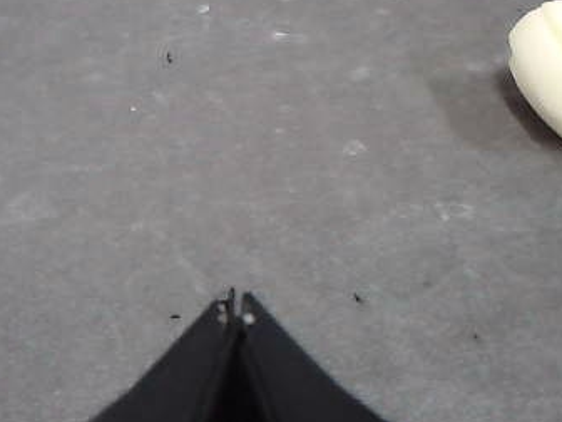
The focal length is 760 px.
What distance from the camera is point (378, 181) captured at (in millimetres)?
365

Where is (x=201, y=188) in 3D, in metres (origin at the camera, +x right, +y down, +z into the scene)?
(-0.039, -0.011, 0.373)

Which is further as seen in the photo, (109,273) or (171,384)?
(109,273)

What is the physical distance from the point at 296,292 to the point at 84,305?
3.44 inches

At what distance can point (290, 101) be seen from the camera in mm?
436

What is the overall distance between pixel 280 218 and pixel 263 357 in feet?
0.796

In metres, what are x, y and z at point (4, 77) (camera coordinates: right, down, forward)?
(-0.185, -0.089, 0.493)

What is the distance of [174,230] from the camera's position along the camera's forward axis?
347mm

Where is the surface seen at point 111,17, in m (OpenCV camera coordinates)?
(-0.128, -0.146, 0.562)

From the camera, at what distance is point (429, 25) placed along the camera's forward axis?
0.500 meters

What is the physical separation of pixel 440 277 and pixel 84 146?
0.211 metres

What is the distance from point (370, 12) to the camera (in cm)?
52.6

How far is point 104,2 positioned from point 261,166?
283 millimetres

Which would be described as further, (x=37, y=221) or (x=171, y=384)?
(x=37, y=221)

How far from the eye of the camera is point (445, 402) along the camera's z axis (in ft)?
0.856

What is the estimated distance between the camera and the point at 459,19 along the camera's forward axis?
503 mm

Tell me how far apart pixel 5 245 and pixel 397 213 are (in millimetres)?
181

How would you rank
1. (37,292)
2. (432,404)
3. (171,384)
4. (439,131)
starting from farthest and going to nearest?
(439,131) > (37,292) > (432,404) > (171,384)

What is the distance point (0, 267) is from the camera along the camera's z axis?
33.6 centimetres

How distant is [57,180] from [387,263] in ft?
0.587

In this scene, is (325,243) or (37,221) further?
(37,221)

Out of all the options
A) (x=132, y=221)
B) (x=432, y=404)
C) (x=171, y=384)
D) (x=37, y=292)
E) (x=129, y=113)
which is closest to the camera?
(x=171, y=384)

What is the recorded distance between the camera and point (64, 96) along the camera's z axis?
18.30 inches
